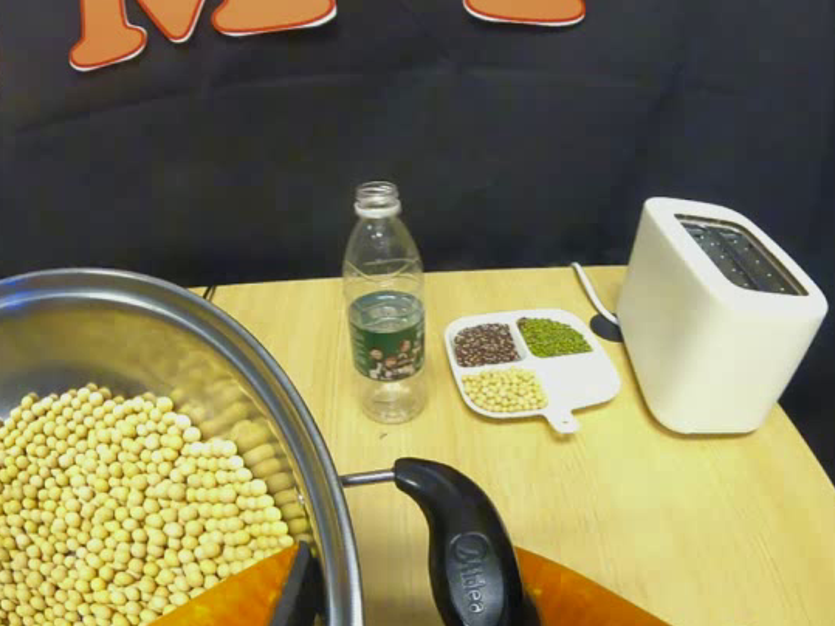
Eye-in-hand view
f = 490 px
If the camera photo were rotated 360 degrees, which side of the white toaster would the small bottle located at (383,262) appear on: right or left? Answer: Left.
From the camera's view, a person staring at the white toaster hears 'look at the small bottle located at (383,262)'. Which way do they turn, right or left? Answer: Left.
